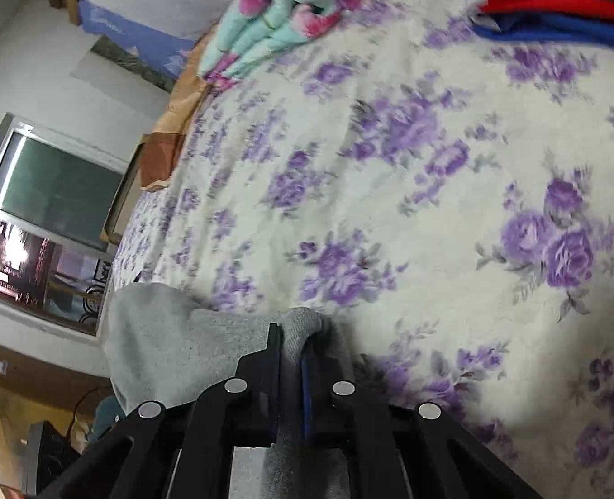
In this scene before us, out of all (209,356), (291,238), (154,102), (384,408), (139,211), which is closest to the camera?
(384,408)

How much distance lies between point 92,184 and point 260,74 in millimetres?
1491

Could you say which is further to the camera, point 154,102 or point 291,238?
point 154,102

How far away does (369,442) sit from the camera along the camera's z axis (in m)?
0.05

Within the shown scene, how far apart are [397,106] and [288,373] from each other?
0.556 feet

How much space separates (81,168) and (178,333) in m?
1.68

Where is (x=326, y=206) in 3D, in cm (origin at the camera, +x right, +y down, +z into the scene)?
(1.2, -2.8, 17.9)

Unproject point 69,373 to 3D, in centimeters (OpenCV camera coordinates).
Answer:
(-148.2, 76.7, 114.3)

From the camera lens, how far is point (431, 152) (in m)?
0.14

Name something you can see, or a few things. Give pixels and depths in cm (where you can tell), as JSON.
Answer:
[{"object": "bedsheet", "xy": [424, 180], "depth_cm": 13.4}, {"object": "window", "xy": [49, 220]}, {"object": "grey pants", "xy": [180, 338], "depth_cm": 16.7}]

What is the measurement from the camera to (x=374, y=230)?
148mm

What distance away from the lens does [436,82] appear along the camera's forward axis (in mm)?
143

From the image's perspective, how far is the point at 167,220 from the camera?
0.45m

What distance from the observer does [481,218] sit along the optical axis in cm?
10.6

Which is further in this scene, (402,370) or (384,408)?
(402,370)

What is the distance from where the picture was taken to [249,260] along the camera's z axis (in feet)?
0.69

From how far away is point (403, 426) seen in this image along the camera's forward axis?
0.07 metres

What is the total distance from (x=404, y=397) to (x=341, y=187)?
0.420ft
